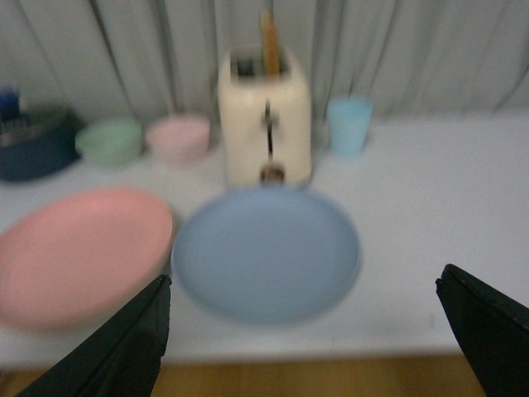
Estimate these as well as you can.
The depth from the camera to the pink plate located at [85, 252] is 43.8 centimetres.
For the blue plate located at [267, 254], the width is 22.5 centimetres.
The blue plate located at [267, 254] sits 41.7 centimetres from the camera.
